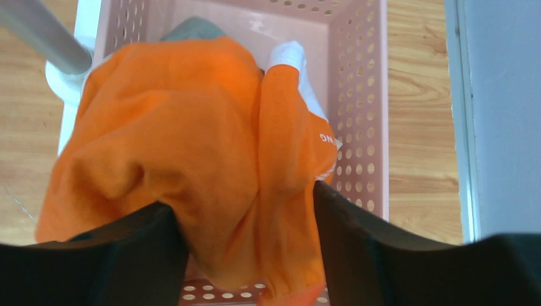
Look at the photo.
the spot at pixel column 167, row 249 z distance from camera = 100 millimeters
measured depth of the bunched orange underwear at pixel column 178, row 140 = 111 millimeters
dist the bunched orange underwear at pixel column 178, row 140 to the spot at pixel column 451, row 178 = 338 millimeters
